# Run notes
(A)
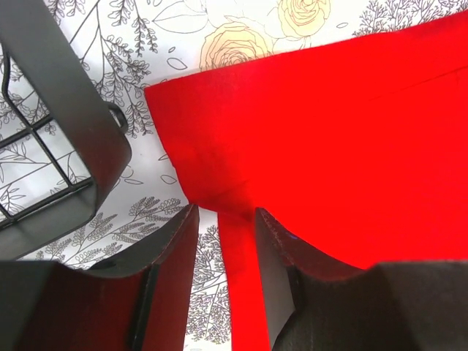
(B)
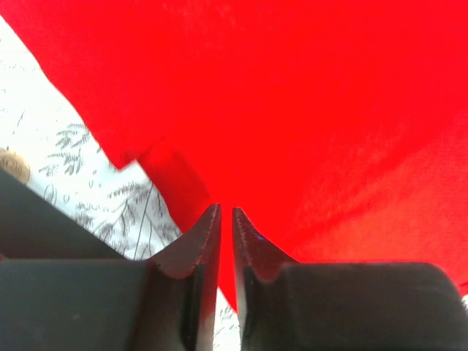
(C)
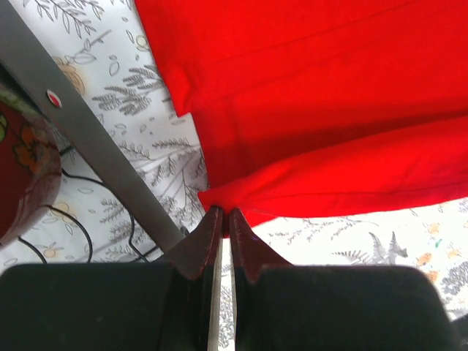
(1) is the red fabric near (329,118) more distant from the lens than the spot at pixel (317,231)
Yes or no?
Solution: No
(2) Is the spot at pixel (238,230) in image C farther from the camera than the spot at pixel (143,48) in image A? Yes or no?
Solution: No
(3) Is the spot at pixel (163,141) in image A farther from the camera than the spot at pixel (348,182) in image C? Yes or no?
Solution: No
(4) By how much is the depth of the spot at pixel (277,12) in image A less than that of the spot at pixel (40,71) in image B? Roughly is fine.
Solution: 3 centimetres
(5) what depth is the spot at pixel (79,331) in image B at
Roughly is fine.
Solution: 3 centimetres
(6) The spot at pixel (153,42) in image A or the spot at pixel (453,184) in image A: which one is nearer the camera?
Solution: The spot at pixel (153,42) in image A
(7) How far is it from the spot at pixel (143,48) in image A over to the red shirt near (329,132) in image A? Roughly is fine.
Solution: 11 centimetres
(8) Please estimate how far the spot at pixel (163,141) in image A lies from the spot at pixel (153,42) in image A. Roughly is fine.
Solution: 5 centimetres
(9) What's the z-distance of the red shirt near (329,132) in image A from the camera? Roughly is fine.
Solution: 16 centimetres
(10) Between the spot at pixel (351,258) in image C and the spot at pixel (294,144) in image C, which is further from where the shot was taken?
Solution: The spot at pixel (351,258) in image C
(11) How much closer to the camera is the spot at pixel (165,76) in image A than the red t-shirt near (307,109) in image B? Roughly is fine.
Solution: 3 centimetres
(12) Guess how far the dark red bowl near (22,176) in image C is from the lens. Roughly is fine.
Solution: 13 centimetres
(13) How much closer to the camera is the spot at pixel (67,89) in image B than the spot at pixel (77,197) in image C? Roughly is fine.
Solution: 3 centimetres
